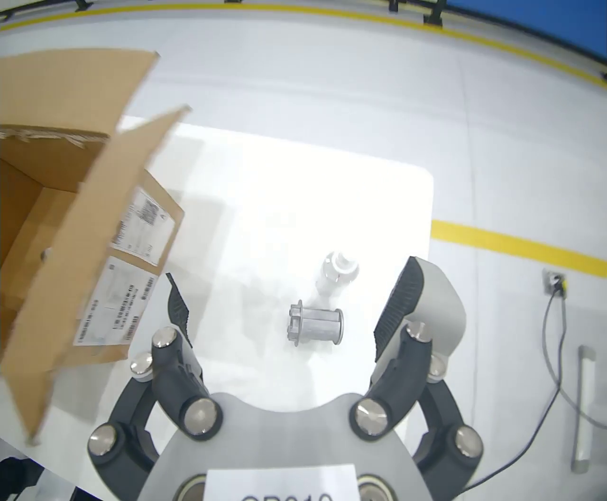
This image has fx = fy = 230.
what depth is the shipping label at (126, 285) at
[cm] Digits only.
29.1
Say the depth of the ribbed cylinder at (314, 325). [cm] Digits only.
27.6
Quick one: depth of the point at (505, 191) in cm? Digits only.
109.7
